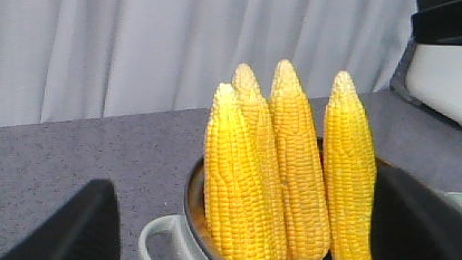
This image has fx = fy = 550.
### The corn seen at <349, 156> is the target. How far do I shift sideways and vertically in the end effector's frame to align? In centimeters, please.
The in-plane displacement from the gripper axis to the corn seen at <349, 156> amounts to 10.0 cm to the right and 17.7 cm down.

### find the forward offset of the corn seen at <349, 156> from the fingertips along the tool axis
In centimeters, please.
The remaining forward travel before the fingers are even with the corn seen at <349, 156> is 32.6 cm.

